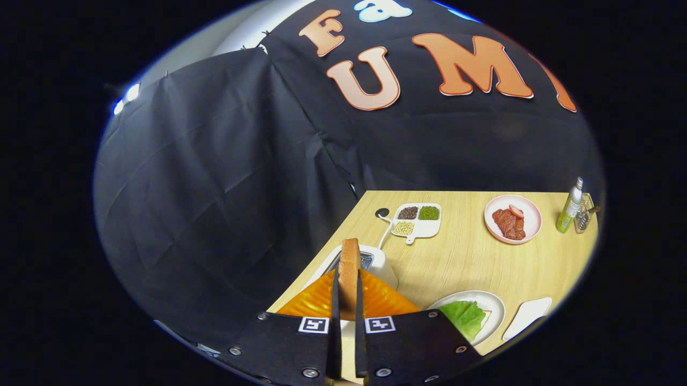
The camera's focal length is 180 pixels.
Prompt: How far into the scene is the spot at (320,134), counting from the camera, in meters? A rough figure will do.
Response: 0.90 meters.

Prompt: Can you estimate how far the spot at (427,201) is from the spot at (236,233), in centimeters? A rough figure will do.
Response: 77 centimeters.

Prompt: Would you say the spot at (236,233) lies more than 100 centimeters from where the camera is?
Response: Nope.

